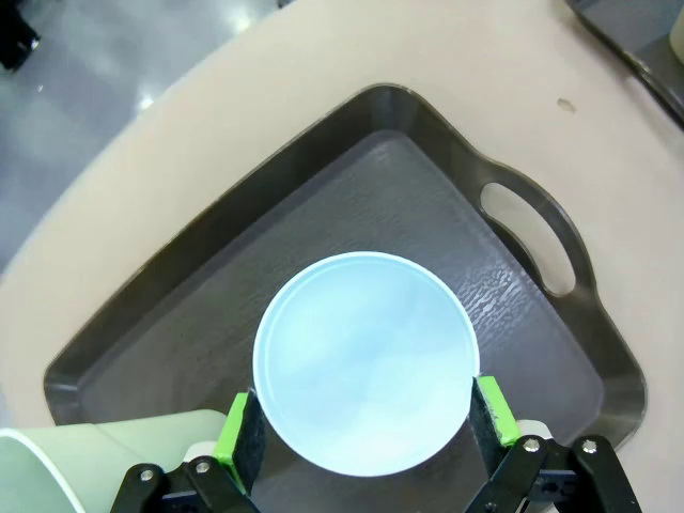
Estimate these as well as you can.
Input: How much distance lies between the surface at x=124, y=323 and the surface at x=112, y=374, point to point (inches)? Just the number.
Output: 1.9
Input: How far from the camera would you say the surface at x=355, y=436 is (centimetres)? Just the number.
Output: 17.7
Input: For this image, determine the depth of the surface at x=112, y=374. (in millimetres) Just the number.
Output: 269
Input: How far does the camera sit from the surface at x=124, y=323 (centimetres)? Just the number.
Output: 26.7
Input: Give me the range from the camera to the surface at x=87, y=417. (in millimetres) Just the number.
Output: 268
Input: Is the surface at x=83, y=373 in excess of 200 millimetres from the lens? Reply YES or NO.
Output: YES
